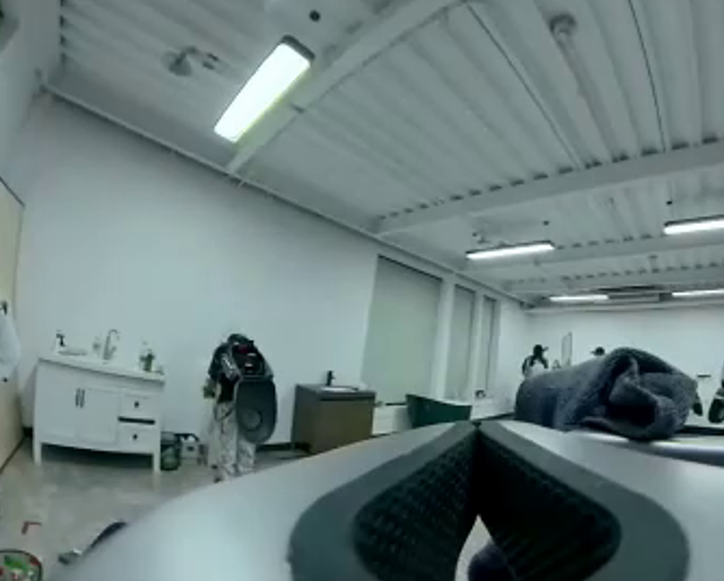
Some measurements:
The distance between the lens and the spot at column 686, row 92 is 113.0 centimeters.
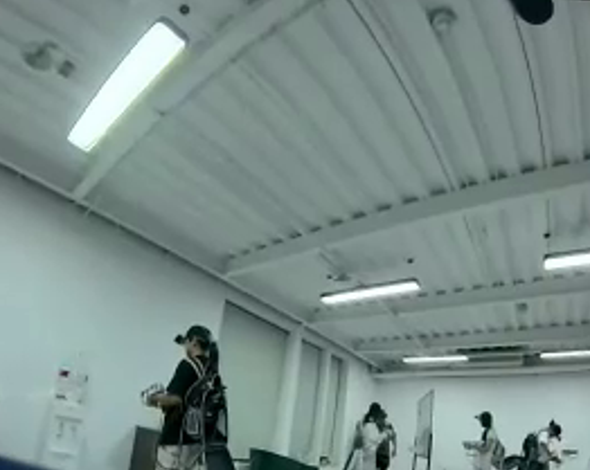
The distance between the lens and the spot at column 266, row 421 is 439.1 centimeters.
